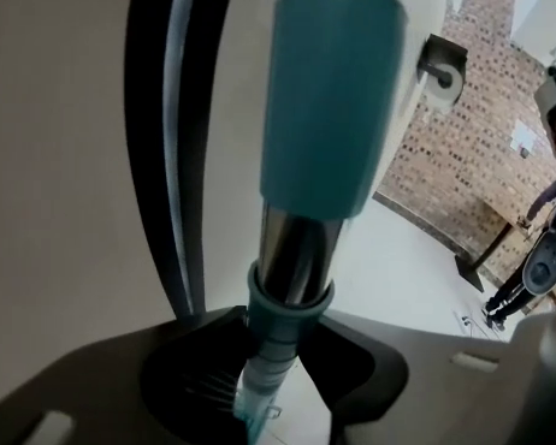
Depth ordering question: the spot at [319, 324] in front of the spot at [425, 141] relative to the camera? (Y/N) -> Y
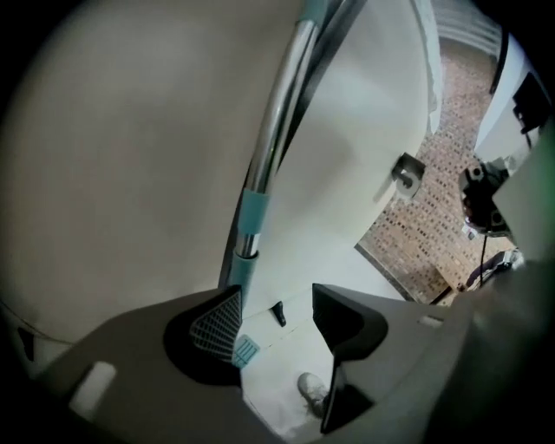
Depth ordering question: the spot at [381, 183] in front of the spot at [339, 138] relative to the camera? (Y/N) -> N
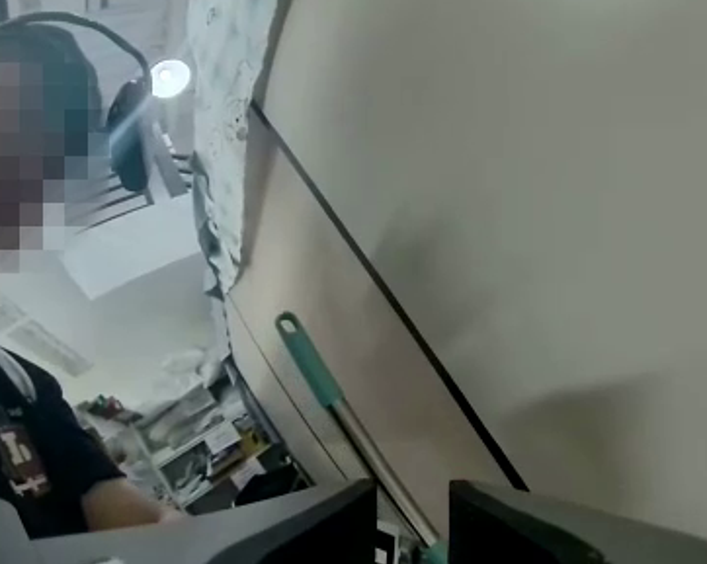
Depth ordering question: the spot at [436, 80] in front of the spot at [623, 377] relative to the camera? (Y/N) -> N
